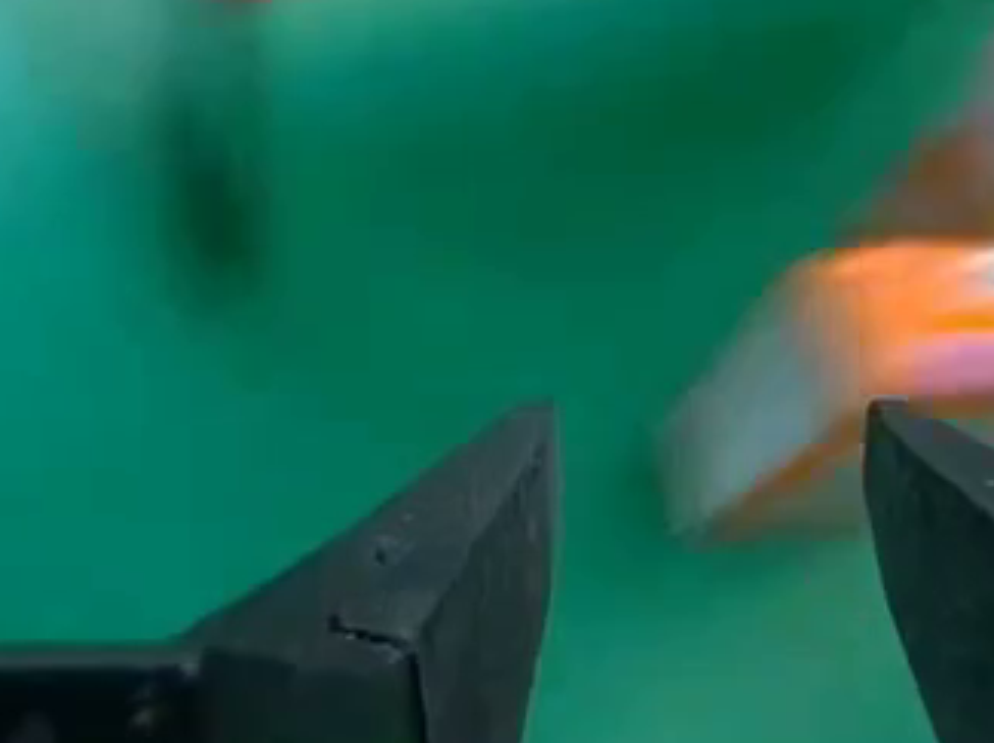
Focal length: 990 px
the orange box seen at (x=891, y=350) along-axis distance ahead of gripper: 11.1 centimetres
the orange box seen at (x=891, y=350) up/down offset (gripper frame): Down by 4.0 centimetres
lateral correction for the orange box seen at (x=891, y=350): Right
